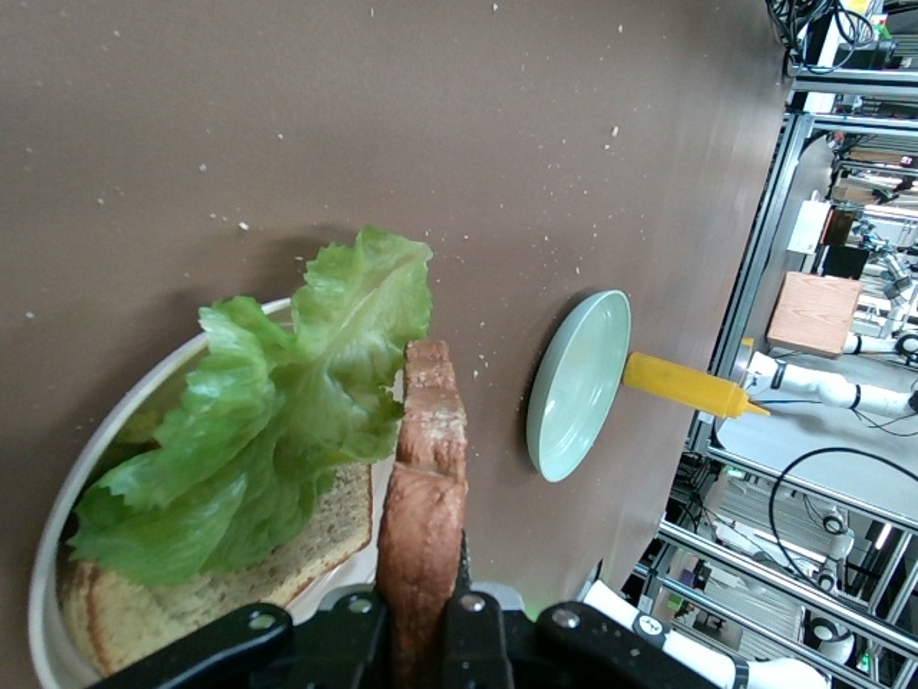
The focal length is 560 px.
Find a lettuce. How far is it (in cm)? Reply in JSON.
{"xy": [274, 416], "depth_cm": 20.2}
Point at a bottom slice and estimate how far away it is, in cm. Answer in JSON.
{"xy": [220, 599], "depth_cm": 23.9}
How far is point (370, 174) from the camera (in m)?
0.264
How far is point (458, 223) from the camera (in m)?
0.333
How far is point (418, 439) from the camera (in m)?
0.132
